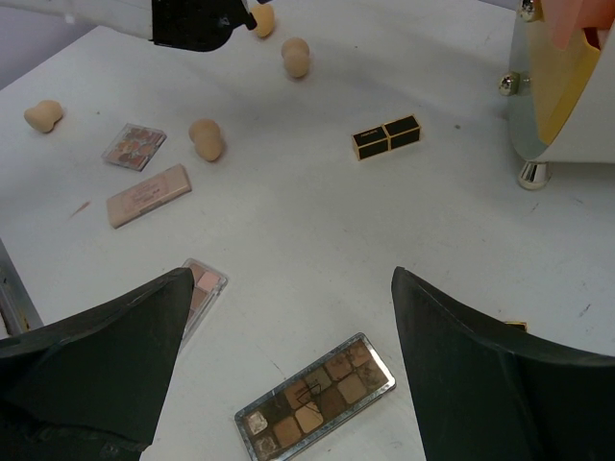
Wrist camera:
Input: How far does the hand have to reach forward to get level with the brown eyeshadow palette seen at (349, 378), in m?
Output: 0.024 m
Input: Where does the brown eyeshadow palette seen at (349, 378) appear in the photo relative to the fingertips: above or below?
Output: below
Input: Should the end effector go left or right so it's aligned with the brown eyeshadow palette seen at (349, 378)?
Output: right
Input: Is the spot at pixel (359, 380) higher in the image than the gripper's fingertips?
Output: no
